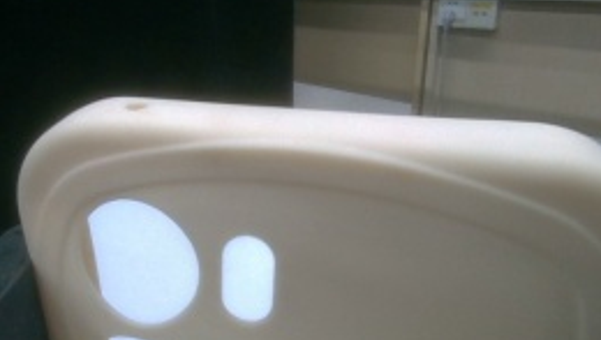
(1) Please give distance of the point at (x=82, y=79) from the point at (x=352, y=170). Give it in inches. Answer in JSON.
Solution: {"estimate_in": 49.1}
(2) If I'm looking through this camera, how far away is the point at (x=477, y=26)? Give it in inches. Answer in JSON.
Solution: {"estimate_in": 62.5}
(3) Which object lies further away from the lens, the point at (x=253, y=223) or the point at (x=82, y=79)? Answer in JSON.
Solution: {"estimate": "point at (x=82, y=79)"}
